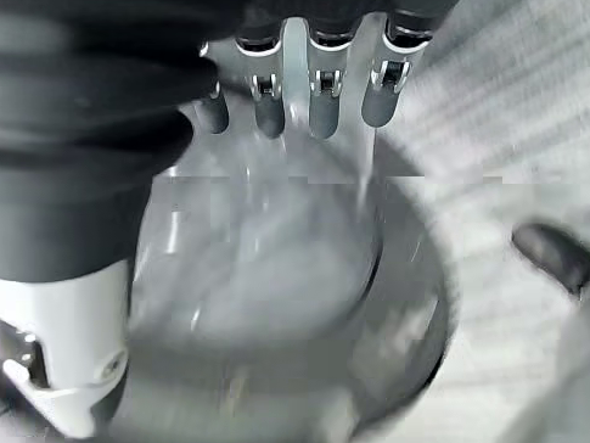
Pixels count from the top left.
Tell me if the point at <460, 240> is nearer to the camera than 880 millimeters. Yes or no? yes
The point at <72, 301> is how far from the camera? around 64 millimeters
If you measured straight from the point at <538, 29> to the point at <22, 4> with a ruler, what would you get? around 659 millimeters
